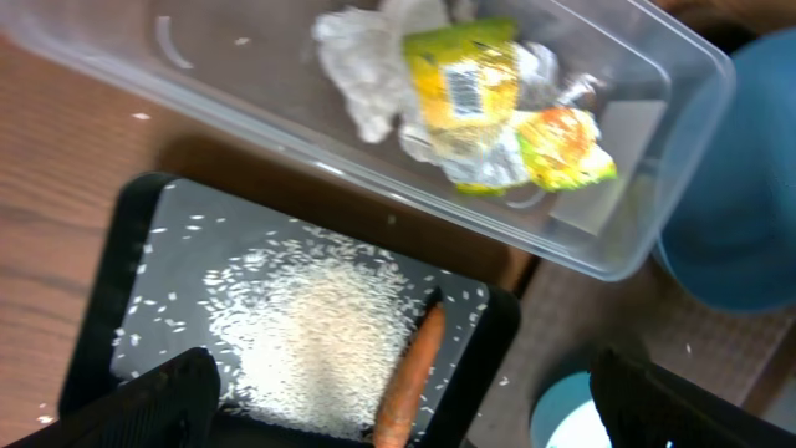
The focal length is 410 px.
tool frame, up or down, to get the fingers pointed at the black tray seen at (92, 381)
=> To aim directly at the black tray seen at (92, 381), the end effector must shift, in its own frame, down.
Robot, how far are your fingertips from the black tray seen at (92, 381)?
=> It measures 28.0 centimeters.
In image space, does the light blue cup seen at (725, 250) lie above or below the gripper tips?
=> The light blue cup seen at (725, 250) appears above the gripper tips in the image.
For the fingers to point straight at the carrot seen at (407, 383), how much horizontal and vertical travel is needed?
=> Adjust 0.5 centimeters right and 17.3 centimeters down.
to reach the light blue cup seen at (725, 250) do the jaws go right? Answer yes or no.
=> Yes
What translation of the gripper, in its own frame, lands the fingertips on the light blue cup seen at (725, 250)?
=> Shift 28.0 centimeters right, 10.0 centimeters down and 23.0 centimeters forward.
